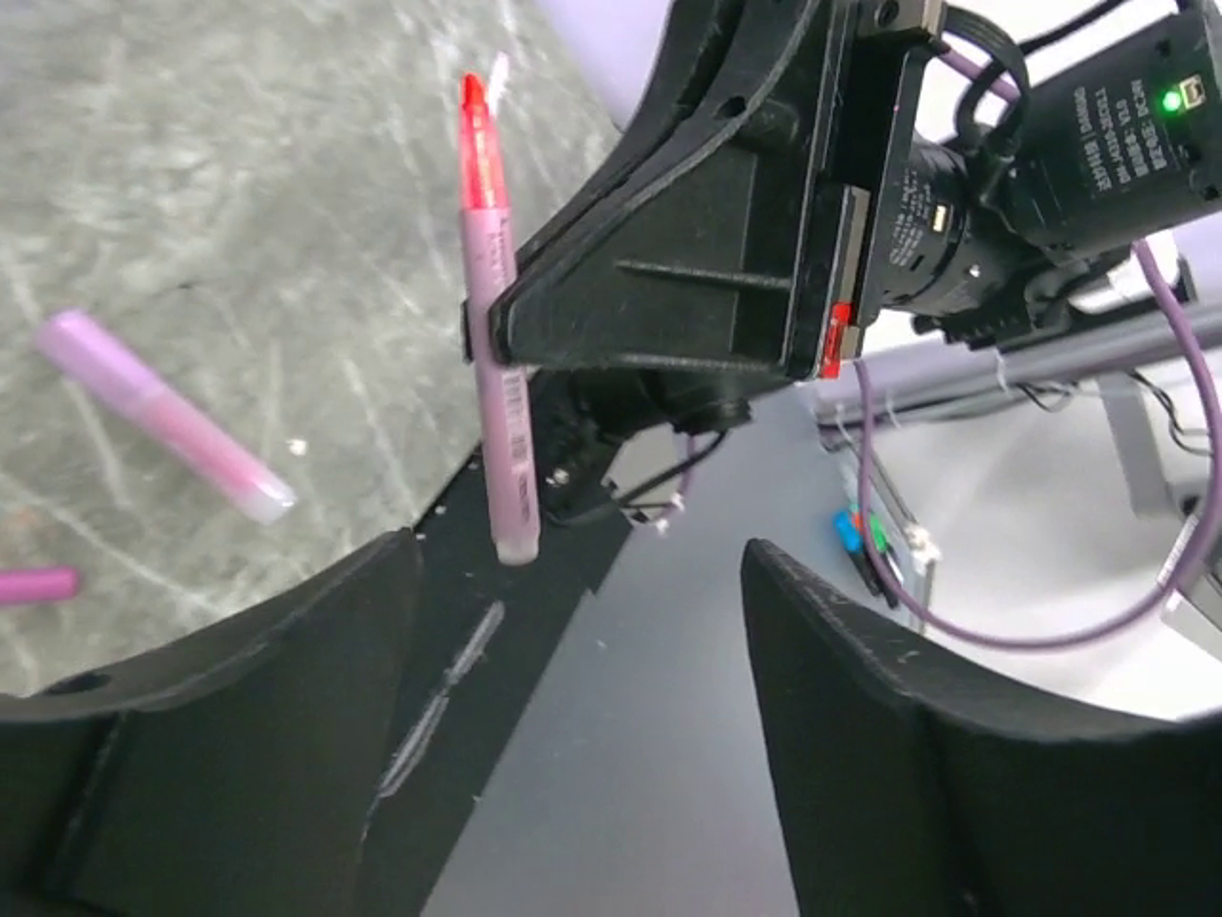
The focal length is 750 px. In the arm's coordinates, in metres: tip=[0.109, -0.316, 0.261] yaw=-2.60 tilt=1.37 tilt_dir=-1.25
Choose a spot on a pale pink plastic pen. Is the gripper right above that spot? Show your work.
Pale pink plastic pen: pixel (489, 262)
Spot straight below the gripper: (160, 659)
Error right in the picture ≈ -0.027 m (as if seen from straight overhead; perspective puts the point's pixel right of the landing spot)
Error up in the picture ≈ 0.056 m
Picture right, in the arm's axes = (cos(yaw), sin(yaw)) = (cos(-2.60), sin(-2.60)) = (-0.857, -0.516)
Picture up, in the arm's axes = (-sin(yaw), cos(yaw)) = (0.516, -0.857)
Move = error right × picture right + error up × picture up = -0.027 × (-0.857, -0.516) + 0.056 × (0.516, -0.857) = (0.052, -0.034) m
New position = tip + move = (0.109, -0.316) + (0.052, -0.034) = (0.161, -0.350) m
Distance to move = √(0.052² + (-0.034)²) = 0.062 m
Lined up (within 0.02 m)? 0.062 ≥ 0.02, so no
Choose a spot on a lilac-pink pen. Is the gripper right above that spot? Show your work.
Lilac-pink pen: pixel (73, 342)
Spot straight below the gripper: (160, 659)
Error right in the picture ≈ -0.063 m
Error up in the picture ≈ 0.114 m
Picture right, in the arm's axes = (cos(yaw), sin(yaw)) = (cos(-2.60), sin(-2.60)) = (-0.857, -0.516)
Picture up, in the arm's axes = (-sin(yaw), cos(yaw)) = (0.516, -0.857)
Move = error right × picture right + error up × picture up = -0.063 × (-0.857, -0.516) + 0.114 × (0.516, -0.857) = (0.113, -0.065) m
New position = tip + move = (0.109, -0.316) + (0.113, -0.065) = (0.222, -0.381) m
Distance to move = √(0.113² + (-0.065)²) = 0.130 m
Lined up (within 0.02 m)? 0.130 ≥ 0.02, so no
